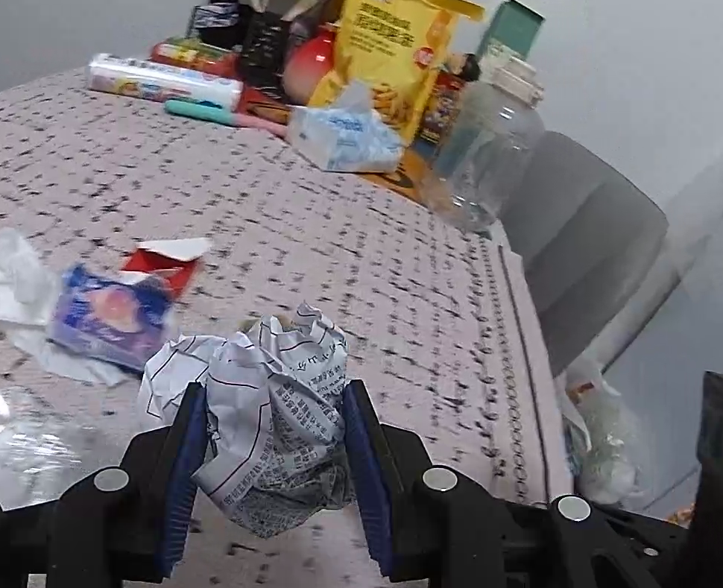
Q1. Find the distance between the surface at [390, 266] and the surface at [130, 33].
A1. 96.9 centimetres.

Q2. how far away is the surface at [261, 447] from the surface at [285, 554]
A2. 11.8 centimetres.

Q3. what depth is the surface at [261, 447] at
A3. 10.9 centimetres.

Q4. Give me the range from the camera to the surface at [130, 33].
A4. 89.6 centimetres.

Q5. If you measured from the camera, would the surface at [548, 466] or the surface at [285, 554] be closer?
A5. The surface at [285, 554].

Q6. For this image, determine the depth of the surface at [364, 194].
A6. 53.3 centimetres.

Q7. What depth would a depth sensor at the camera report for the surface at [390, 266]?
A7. 43.1 centimetres.

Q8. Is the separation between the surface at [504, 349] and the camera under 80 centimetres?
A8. Yes.

